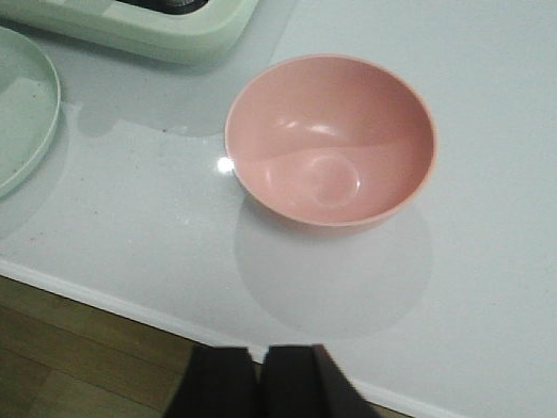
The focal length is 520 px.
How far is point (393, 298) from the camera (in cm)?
35.0
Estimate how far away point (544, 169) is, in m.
0.392
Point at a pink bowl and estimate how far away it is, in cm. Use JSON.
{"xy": [331, 135], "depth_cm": 39.5}
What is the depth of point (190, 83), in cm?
43.1
